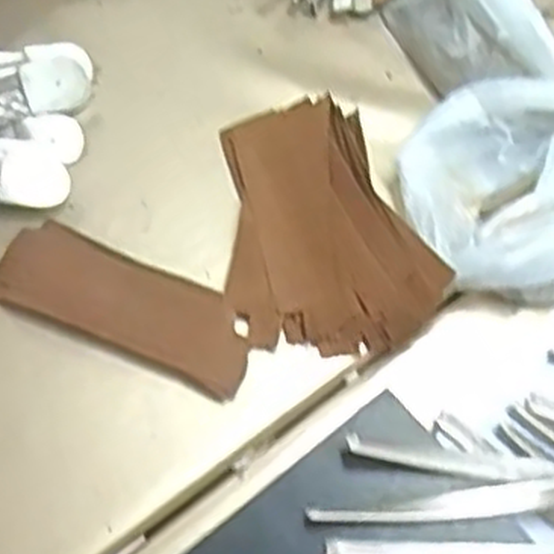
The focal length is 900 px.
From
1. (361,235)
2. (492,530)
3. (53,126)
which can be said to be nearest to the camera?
(492,530)

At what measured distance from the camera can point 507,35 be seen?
0.443 metres

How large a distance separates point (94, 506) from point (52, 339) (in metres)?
0.081

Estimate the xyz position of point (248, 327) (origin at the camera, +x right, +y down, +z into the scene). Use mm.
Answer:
(-13, 24, 431)

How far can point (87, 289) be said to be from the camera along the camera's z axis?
43.2cm

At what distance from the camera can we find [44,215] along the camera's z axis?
0.456 m

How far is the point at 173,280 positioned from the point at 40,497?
0.119m

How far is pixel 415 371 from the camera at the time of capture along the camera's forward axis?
42.5cm

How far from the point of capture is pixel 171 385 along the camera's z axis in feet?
1.388

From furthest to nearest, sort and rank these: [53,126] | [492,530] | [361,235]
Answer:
[53,126]
[361,235]
[492,530]

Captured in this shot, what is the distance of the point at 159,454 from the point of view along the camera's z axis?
1.346 ft

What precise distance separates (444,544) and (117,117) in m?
0.276

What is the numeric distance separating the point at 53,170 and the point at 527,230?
0.237 metres

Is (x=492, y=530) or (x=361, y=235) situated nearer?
(x=492, y=530)

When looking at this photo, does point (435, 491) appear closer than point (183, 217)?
Yes

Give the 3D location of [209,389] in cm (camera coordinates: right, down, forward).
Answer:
(-3.2, 5.3, 42.4)

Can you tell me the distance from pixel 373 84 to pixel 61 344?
218mm

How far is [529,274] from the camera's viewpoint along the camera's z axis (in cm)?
41.9

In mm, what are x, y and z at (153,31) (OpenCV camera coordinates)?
(-70, -139, 511)

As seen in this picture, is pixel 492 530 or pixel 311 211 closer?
pixel 492 530

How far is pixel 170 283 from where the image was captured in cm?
44.2

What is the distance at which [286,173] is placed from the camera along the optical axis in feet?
1.472

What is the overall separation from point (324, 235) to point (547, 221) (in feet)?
0.337
